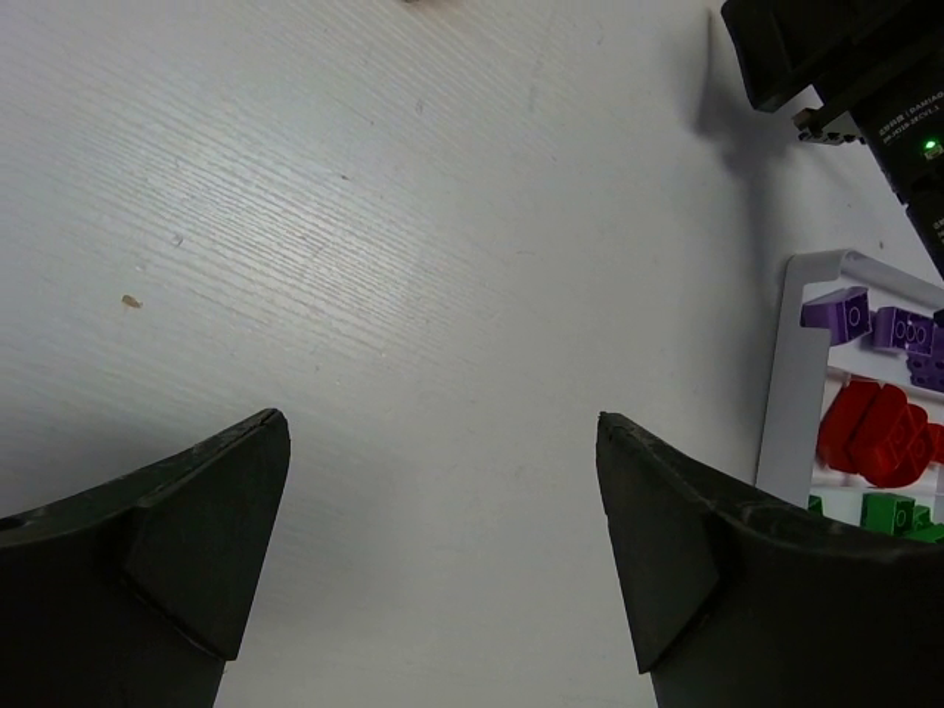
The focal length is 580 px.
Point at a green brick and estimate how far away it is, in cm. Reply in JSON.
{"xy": [887, 512], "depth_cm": 45.3}
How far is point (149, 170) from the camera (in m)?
0.222
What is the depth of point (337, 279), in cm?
25.9
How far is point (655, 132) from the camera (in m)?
0.341
